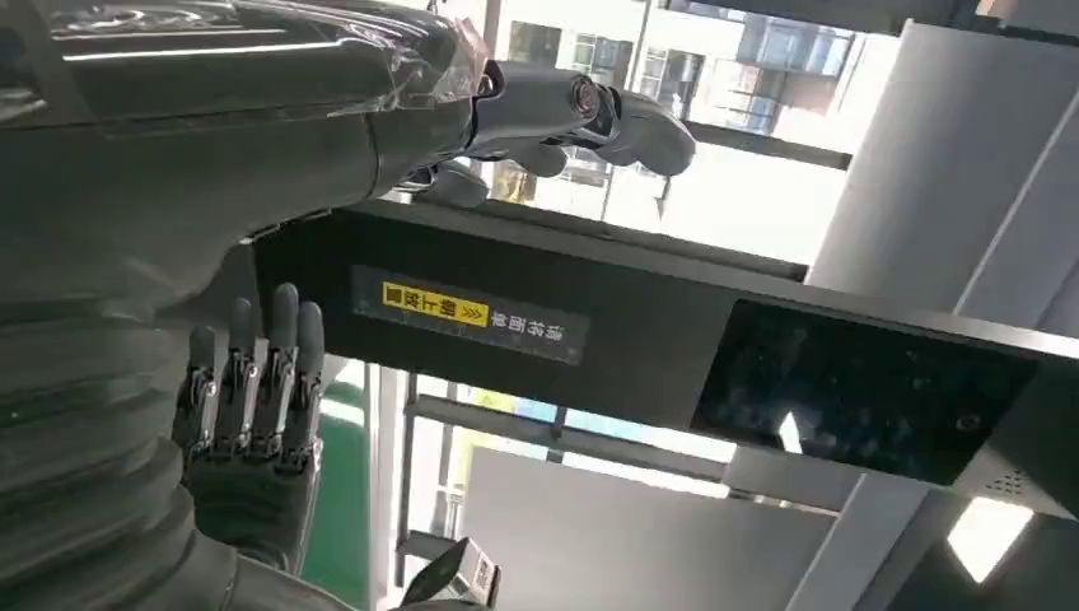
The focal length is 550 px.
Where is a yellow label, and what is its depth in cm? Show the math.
Location: (406, 298)
Opposite edges: (382, 292), (488, 316)
Size in pixels = √((488 - 382)² + (316 - 292)²) = 109 px
True size ≈ 9.6 cm
Depth = focal length × true size / size in pixels = 550 × 9.6 / 109 = 48.4 cm
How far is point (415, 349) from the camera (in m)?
0.499
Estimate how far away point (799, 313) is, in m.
0.423
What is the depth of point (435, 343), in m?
0.491
